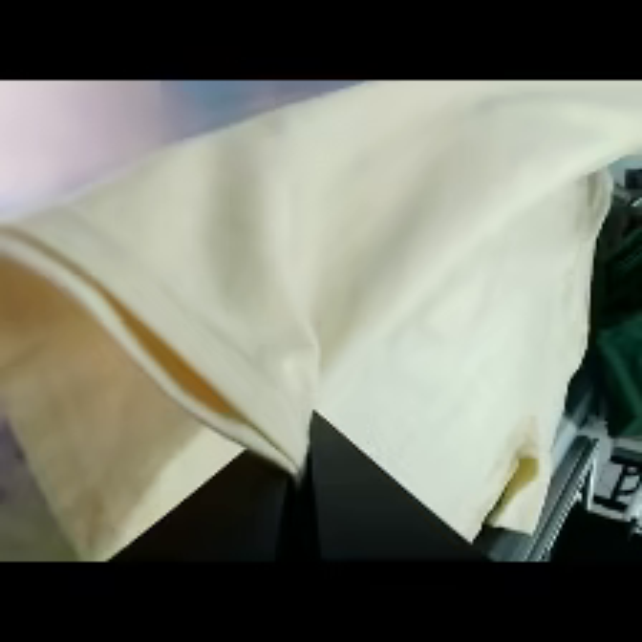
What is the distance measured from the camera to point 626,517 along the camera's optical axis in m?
0.806

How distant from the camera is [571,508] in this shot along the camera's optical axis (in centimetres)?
82.5

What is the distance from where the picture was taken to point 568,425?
827 mm

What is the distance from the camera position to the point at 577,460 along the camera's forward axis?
88.4 centimetres

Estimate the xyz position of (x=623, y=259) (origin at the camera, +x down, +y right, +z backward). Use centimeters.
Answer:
(-8.6, 38.4, -81.6)

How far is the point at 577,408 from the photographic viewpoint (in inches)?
33.22

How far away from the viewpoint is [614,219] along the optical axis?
821 mm

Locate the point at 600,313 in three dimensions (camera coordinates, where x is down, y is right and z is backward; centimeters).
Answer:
(-2.2, 35.7, -81.7)

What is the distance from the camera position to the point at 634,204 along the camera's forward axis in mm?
831

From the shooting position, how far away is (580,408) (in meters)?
0.853

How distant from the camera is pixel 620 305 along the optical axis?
0.808 metres
